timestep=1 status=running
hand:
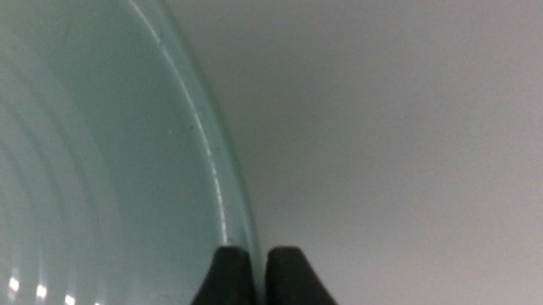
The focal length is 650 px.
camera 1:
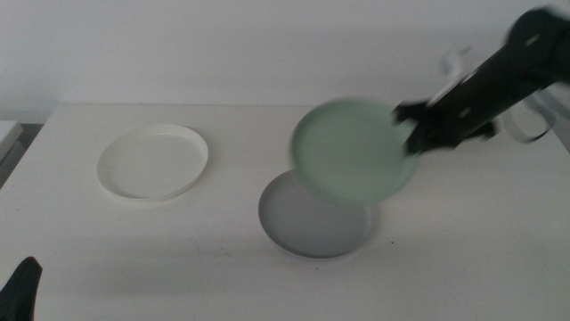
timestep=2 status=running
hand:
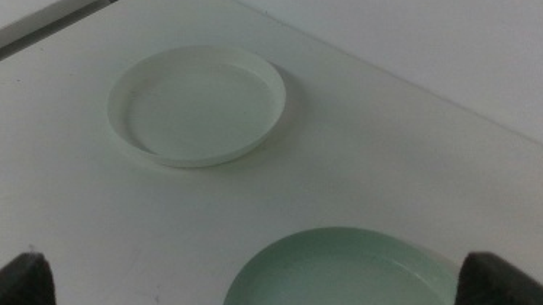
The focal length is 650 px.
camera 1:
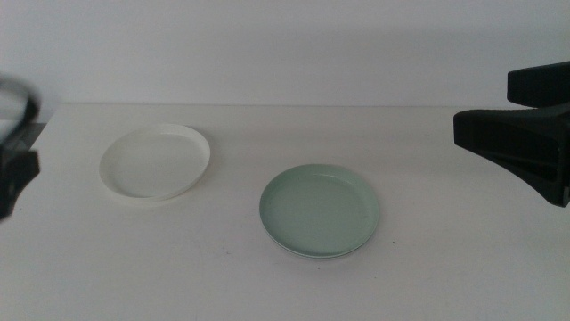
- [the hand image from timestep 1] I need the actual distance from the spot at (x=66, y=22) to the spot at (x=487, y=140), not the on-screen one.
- approximately 0.141 m
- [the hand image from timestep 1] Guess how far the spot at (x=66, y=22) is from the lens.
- approximately 0.126 m
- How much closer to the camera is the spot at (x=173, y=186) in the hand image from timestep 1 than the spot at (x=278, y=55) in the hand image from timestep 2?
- 0.623 m
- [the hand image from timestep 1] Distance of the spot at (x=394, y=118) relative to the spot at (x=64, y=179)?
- approximately 0.122 m
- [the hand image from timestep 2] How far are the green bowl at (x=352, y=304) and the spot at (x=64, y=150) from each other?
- approximately 0.311 m
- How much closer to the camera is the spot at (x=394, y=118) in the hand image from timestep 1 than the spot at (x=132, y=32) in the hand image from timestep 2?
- 0.561 m
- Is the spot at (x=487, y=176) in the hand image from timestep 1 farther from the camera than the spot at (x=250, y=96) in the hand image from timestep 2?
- no
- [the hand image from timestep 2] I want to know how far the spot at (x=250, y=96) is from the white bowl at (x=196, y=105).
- approximately 0.058 m
